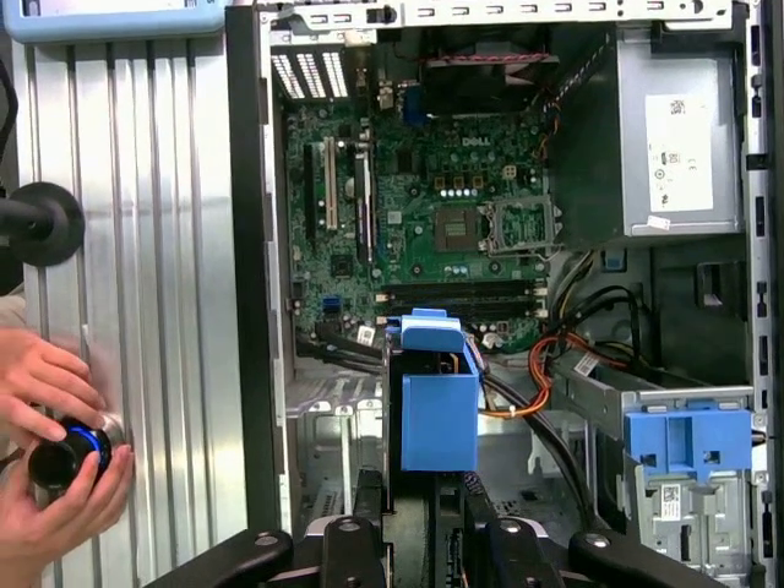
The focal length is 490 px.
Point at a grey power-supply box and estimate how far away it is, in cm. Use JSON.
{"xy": [667, 135], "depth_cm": 32.4}
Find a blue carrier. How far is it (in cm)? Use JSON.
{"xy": [439, 392], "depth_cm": 12.7}
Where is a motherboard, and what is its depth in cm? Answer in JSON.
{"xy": [455, 222], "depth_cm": 46.3}
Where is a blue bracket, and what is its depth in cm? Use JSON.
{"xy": [685, 442], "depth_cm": 32.1}
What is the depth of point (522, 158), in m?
0.465
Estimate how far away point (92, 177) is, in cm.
48.0
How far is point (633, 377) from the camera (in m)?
0.401
